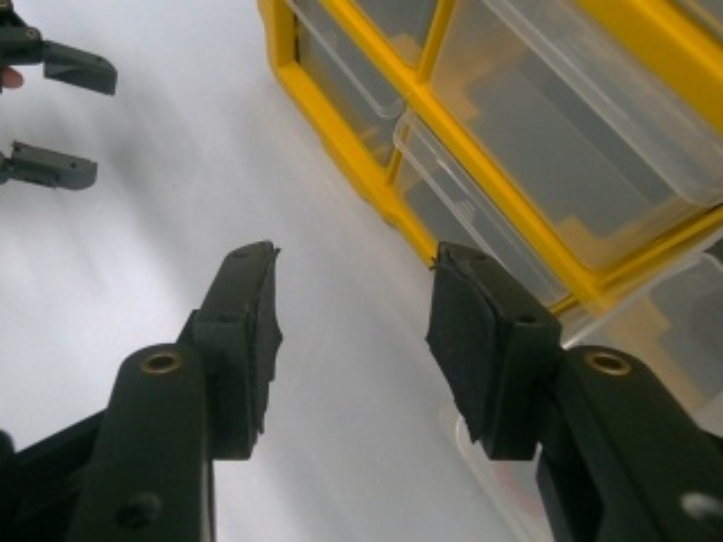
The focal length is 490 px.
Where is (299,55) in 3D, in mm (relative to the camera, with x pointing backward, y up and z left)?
(-345, 153, 45)

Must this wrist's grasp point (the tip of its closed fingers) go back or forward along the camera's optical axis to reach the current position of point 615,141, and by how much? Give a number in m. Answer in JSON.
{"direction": "forward", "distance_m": 0.055}

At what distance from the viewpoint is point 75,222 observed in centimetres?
31.8

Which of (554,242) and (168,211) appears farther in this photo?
(168,211)

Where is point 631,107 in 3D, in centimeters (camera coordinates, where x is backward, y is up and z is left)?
(-14.7, 4.7, -7.6)

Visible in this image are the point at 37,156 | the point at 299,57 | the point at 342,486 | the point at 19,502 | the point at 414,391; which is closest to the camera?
the point at 19,502

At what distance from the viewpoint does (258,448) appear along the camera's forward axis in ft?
0.941

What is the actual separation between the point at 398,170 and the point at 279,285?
10.6cm

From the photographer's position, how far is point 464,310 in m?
0.093

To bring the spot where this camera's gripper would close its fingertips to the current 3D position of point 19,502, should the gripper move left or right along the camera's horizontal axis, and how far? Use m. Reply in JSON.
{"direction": "left", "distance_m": 0.040}

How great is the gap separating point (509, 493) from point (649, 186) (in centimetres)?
20.3

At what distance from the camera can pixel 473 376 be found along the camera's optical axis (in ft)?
0.295

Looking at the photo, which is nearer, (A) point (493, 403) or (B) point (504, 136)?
(A) point (493, 403)

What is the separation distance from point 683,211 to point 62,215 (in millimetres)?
344

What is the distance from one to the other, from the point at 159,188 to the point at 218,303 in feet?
0.946

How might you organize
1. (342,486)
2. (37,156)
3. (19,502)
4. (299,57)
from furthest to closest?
(299,57) → (342,486) → (37,156) → (19,502)

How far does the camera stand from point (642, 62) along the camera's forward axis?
14.0cm

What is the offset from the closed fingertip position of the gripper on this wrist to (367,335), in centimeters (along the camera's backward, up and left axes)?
(-20.4, -3.5, -0.5)

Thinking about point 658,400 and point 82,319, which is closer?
point 658,400

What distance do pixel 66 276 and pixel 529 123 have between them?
28.7 centimetres

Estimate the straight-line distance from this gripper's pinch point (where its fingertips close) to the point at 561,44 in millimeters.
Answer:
107

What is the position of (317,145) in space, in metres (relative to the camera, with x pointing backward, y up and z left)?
(-0.360, 0.092, 0.033)

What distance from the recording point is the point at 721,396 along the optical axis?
20.5 cm

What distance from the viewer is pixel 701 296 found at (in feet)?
0.694

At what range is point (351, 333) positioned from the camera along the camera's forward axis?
316 mm

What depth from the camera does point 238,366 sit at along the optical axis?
0.248 ft
